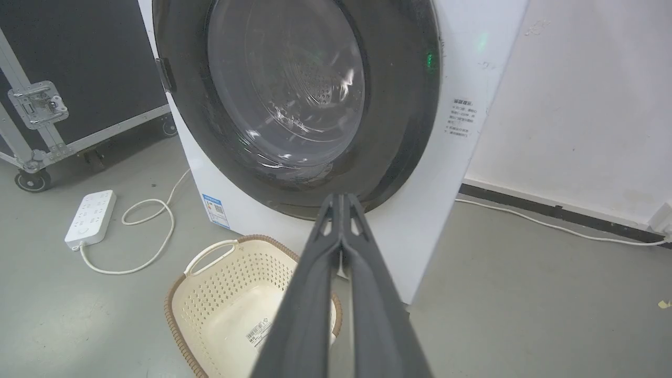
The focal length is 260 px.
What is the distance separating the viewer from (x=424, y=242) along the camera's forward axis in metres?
0.46

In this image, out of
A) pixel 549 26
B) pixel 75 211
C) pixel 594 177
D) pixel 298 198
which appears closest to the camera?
pixel 298 198

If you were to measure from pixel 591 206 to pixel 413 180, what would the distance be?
819mm

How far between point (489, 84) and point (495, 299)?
57.5 centimetres

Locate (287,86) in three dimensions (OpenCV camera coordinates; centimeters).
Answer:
(-8.1, -17.7, 45.5)

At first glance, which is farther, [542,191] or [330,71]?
[542,191]

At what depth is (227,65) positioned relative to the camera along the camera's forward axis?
47.2 cm

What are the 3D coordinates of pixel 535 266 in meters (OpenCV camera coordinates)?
(0.578, 0.227, 0.713)

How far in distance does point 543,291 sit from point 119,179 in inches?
58.43

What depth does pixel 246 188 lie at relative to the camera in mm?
539

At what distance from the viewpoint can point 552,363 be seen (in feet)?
1.69

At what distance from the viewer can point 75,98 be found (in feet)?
2.78

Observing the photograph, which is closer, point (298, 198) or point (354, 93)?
point (354, 93)

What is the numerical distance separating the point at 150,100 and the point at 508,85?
136.7 cm

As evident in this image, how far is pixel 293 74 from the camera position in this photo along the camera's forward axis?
0.43 meters

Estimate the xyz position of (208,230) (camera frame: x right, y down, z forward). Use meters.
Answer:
(-0.386, 0.134, 0.794)

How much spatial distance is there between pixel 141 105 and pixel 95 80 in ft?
0.64

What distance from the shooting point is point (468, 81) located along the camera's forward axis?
30.0cm

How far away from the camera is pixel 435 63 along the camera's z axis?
0.865 ft

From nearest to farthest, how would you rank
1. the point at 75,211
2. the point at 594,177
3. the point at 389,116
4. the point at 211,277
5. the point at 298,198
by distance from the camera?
the point at 389,116 → the point at 298,198 → the point at 211,277 → the point at 594,177 → the point at 75,211

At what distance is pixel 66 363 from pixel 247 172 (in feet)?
1.79

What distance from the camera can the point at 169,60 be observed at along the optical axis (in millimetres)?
452
